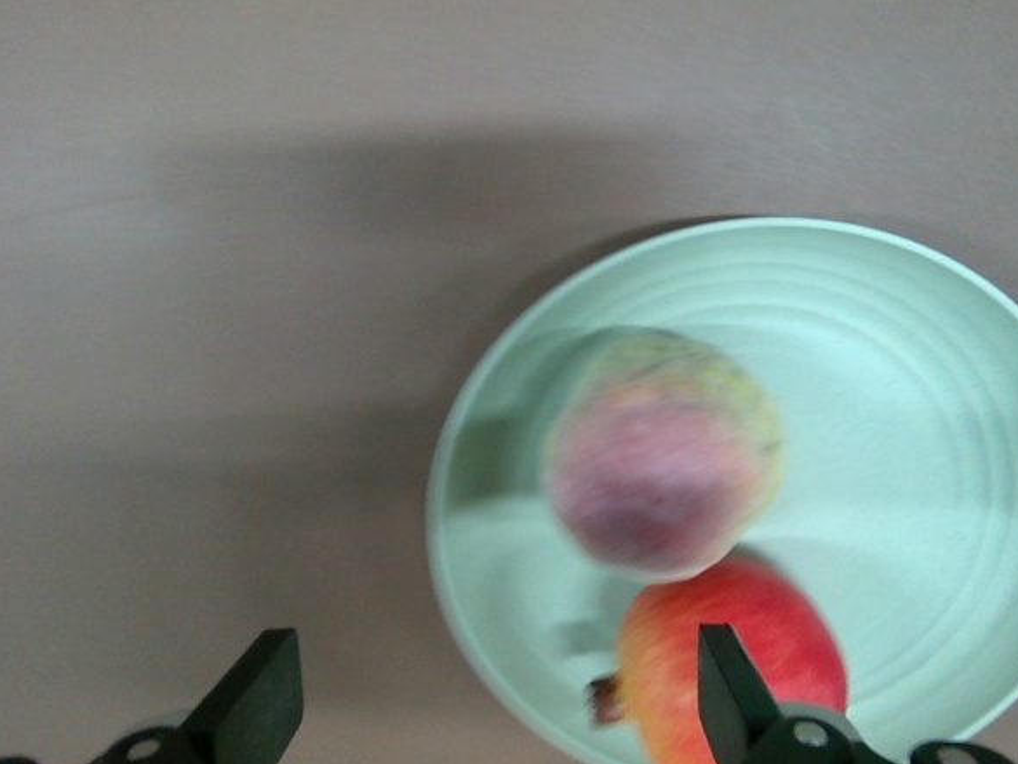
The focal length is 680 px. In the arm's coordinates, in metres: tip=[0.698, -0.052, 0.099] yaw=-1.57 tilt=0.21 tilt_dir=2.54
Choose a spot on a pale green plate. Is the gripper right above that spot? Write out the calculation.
Pale green plate: pixel (931, 512)
Going straight down, the gripper lands at: (544, 474)
Error right in the image ≈ 0.145 m
Error up in the image ≈ -0.011 m
Image right, in the arm's axes = (cos(yaw), sin(yaw)) = (cos(-1.57), sin(-1.57)) = (0.001, -1.000)
Image up, in the arm's axes = (-sin(yaw), cos(yaw)) = (1.000, 0.001)
Move = error right × image right + error up × image up = 0.145 × (0.001, -1.000) + (-0.011) × (1.000, 0.001) = (-0.011, -0.145) m
Goal = tip + move = (0.698, -0.052) + (-0.011, -0.145) = (0.687, -0.197) m
Distance to move = √((-0.011)² + (-0.145)²) = 0.145 m
Lined up (within 0.02 m)? 0.145 ≥ 0.02, so no
